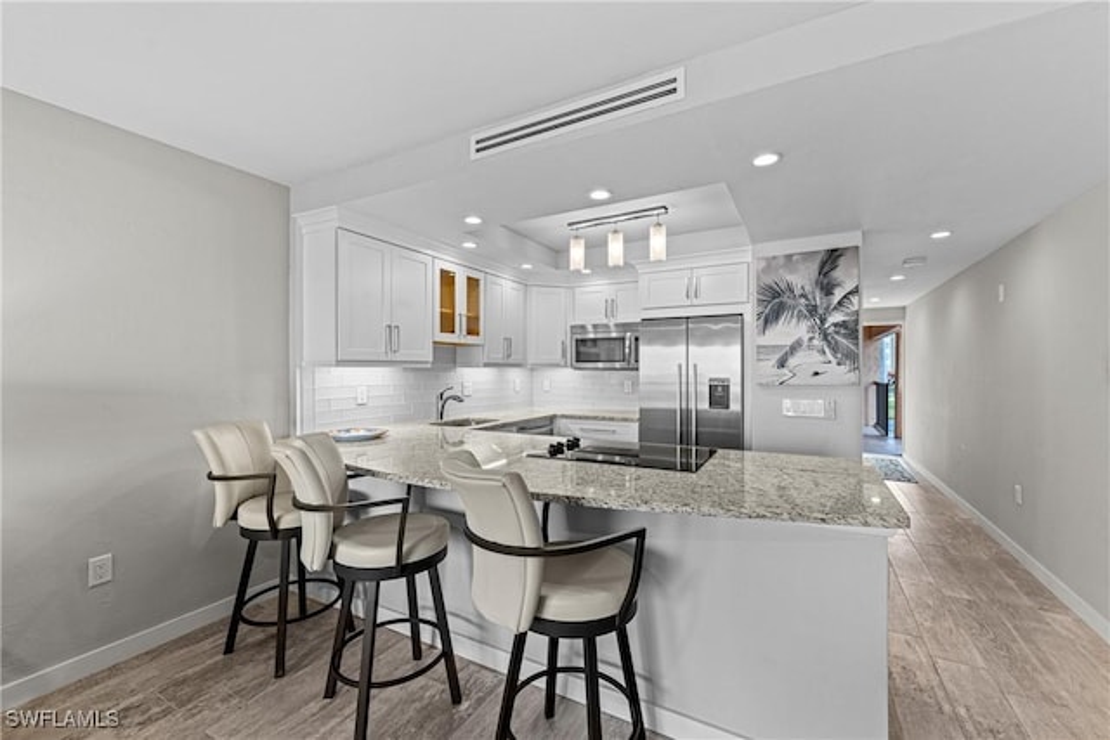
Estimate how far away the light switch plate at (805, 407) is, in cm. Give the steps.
Opposite edges: (781, 407), (836, 409)
Actual size ≈ 38.3 cm
Size in pixels = √((836 - 781)² + (409 - 407)²) = 55 px
Focal length ≈ 500 px
Distance = focal length × actual size / size in pixels = 500 × 38.3 / 55 = 348.2 cm
